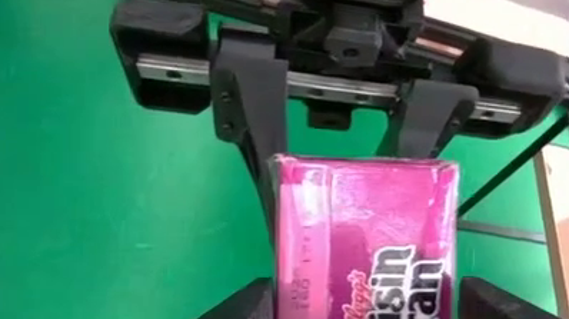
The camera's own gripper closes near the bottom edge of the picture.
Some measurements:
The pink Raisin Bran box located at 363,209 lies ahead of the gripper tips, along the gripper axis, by 0.006 m.
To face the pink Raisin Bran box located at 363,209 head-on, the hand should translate 0.004 m to the left and 0.021 m up.
